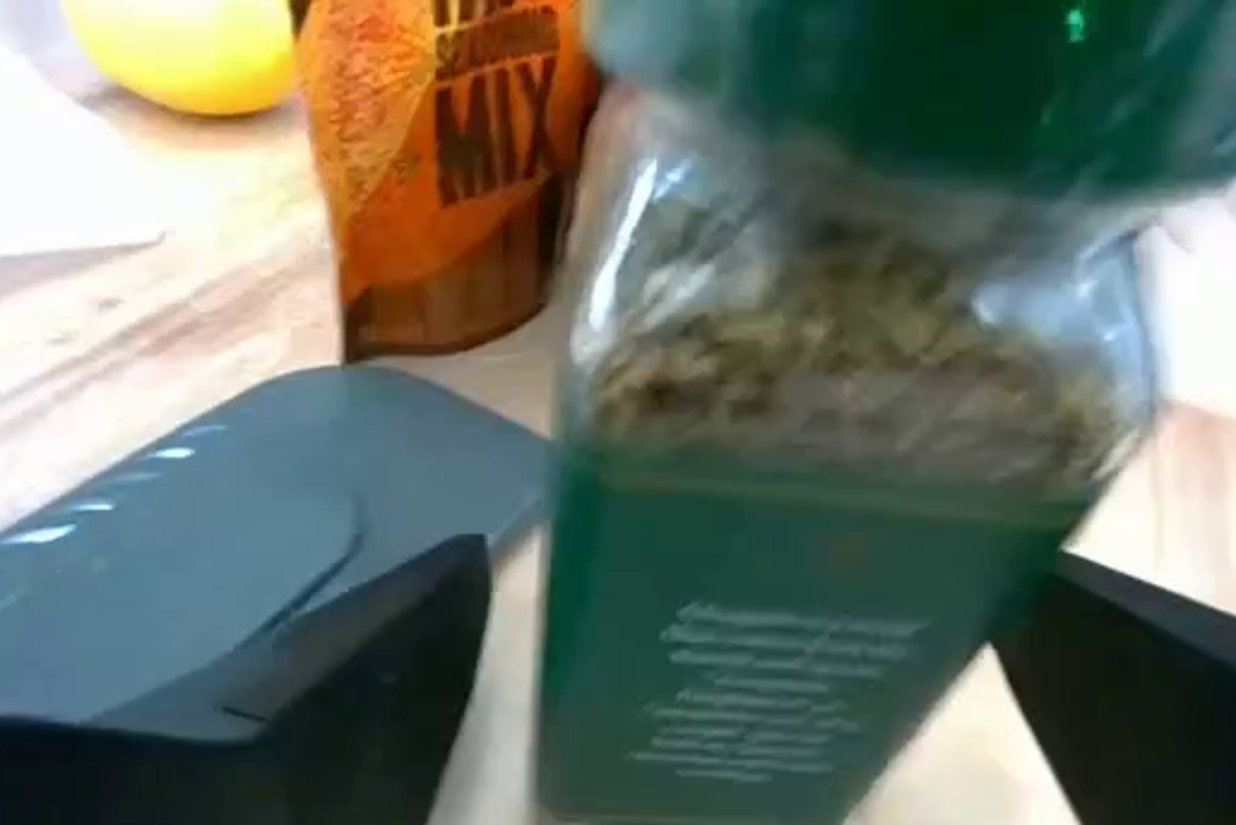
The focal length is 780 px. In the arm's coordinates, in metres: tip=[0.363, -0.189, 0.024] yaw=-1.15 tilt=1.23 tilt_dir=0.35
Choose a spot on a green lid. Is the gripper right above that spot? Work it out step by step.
Green lid: pixel (1095, 95)
Spot straight below the gripper: (663, 713)
Gap right in the picture ≈ 0.004 m
Gap up in the picture ≈ -0.024 m (as if seen from straight overhead; perspective puts the point's pixel above the landing spot)
Picture right, in the arm's axes = (cos(yaw), sin(yaw)) = (cos(-1.15), sin(-1.15)) = (0.408, -0.913)
Picture up, in the arm's axes = (-sin(yaw), cos(yaw)) = (0.913, 0.408)
Move = gap right · picture right + gap up · picture up = 0.004 · (0.408, -0.913) + (-0.024) · (0.913, 0.408) = (-0.020, -0.013) m
New position = tip + move = (0.363, -0.189) + (-0.020, -0.013) = (0.343, -0.202) m
Length of the move = √((-0.020)² + (-0.013)²) = 0.024 m
Lined up (within 0.02 m)? 0.024 ≥ 0.02, so no
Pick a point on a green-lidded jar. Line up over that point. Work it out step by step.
Green-lidded jar: pixel (859, 378)
Spot straight below the gripper: (663, 713)
Gap right in the picture ≈ -0.004 m
Gap up in the picture ≈ -0.026 m (as if seen from straight overhead; perspective puts the point's pixel above the landing spot)
Picture right, in the arm's axes = (cos(yaw), sin(yaw)) = (cos(-1.15), sin(-1.15)) = (0.408, -0.913)
Picture up, in the arm's axes = (-sin(yaw), cos(yaw)) = (0.913, 0.408)
Move = gap right · picture right + gap up · picture up = -0.004 · (0.408, -0.913) + (-0.026) · (0.913, 0.408) = (-0.025, -0.007) m
New position = tip + move = (0.363, -0.189) + (-0.025, -0.007) = (0.338, -0.196) m
Length of the move = √((-0.025)² + (-0.007)²) = 0.026 m
Lined up to begin with (within 0.02 m)? 0.026 ≥ 0.02, so no
